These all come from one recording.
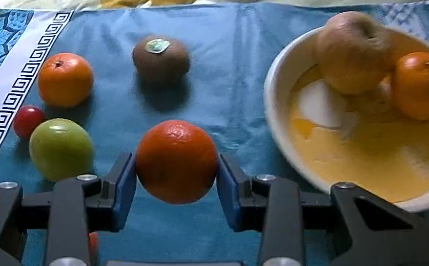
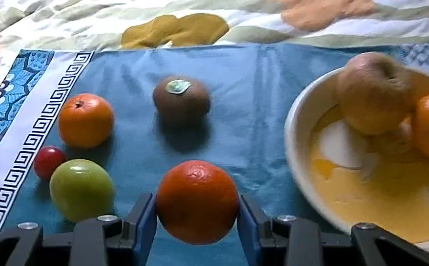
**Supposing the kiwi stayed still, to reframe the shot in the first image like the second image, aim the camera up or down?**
up

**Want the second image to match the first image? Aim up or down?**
down

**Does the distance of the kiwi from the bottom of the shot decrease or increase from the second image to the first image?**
increase

